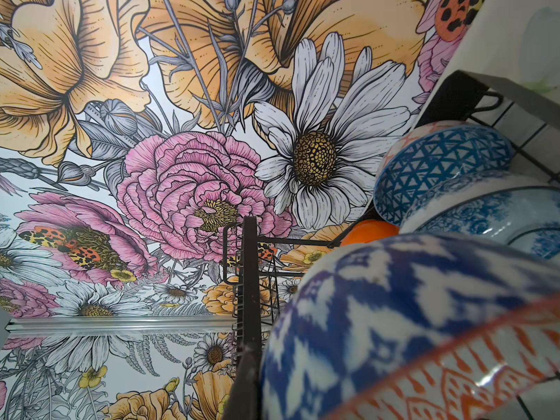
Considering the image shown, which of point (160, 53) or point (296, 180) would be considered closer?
point (160, 53)

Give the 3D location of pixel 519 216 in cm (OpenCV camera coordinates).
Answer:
(20.2, 0.6, 21.2)

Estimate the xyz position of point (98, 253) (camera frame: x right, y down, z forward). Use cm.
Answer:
(-43.5, 9.8, 53.2)

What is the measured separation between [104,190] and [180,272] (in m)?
0.279

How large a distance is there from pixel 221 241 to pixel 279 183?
20.5cm

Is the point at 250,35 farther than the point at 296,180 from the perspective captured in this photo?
No

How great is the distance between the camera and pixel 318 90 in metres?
0.347

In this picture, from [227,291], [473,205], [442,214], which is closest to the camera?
[442,214]

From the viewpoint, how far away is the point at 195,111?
1.135 feet

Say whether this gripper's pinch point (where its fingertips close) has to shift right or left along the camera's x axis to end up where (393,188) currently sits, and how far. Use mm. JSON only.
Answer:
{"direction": "right", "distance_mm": 118}

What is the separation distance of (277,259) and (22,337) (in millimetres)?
843

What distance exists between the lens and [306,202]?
19.30 inches

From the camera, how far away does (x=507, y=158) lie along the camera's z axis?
219mm

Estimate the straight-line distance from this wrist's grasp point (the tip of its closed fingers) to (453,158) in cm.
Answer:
21.5

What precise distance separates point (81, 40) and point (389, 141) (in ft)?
1.487

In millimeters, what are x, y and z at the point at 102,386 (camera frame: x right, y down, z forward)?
(-523, 485, 634)

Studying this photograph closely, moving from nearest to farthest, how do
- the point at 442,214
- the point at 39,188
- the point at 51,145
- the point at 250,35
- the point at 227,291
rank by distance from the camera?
the point at 442,214 < the point at 250,35 < the point at 51,145 < the point at 39,188 < the point at 227,291

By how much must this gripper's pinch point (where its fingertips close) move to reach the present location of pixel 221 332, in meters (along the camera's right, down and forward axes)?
(-0.203, 0.352, 0.710)

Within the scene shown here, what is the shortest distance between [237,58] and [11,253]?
25.96 inches

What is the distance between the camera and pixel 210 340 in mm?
778

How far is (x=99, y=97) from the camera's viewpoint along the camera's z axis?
1.045 ft

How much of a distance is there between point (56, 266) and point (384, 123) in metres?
0.786

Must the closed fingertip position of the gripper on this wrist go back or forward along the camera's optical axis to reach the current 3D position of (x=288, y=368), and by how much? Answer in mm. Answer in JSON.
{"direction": "back", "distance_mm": 32}

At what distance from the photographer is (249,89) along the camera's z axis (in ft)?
1.097

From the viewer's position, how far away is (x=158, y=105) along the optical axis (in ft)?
1.098

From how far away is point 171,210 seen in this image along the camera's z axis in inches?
18.39
